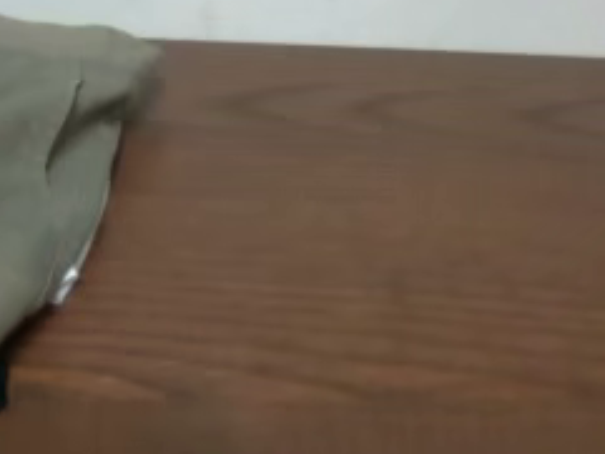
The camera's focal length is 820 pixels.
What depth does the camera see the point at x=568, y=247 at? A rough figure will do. Maybe 41 cm.
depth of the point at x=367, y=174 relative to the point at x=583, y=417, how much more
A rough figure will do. Roughly 14 cm.
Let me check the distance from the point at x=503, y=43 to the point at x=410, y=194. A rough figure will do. Best guess: 23 cm.
